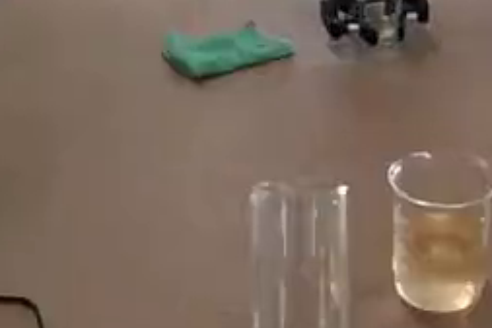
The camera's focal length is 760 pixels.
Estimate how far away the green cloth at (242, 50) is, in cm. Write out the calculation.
Physical size ≈ 15.9 cm
Opposite edges: (166, 58), (292, 46)
Apparent size = √((292 - 166)² + (58 - 46)²) = 127 px
Depth = focal length × physical size / apparent size = 760 × 15.9 / 127 = 95.1 cm
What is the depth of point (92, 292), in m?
0.575
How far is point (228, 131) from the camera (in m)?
0.797
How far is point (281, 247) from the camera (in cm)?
13.5
